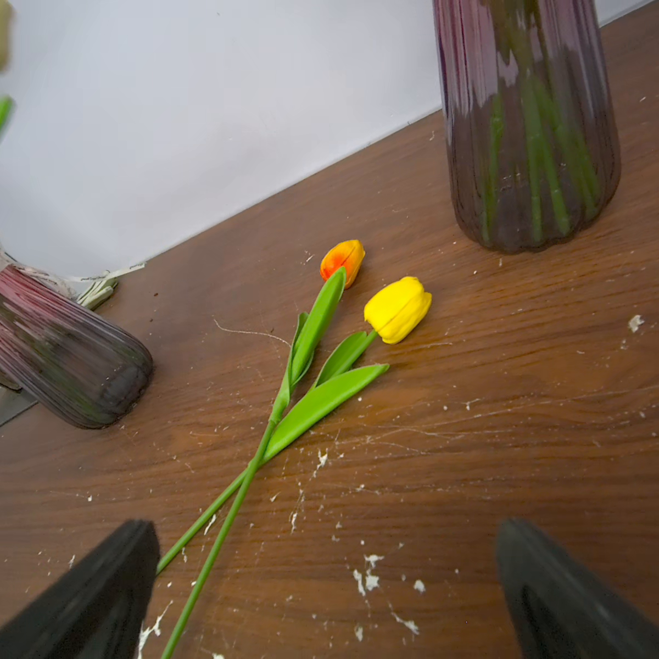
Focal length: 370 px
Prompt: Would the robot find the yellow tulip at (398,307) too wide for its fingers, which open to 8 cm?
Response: No.

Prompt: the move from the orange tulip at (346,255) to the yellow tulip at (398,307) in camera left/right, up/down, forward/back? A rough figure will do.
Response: 3 cm to the right, 5 cm down, 8 cm back.

